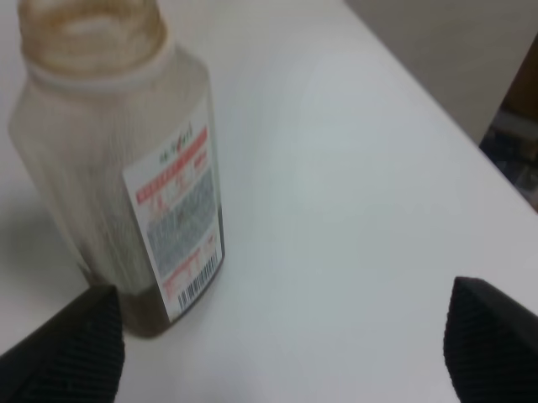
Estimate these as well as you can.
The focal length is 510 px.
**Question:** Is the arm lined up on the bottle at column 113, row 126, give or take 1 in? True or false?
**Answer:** false

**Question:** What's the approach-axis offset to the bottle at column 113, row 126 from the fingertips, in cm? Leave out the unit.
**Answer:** 3.9

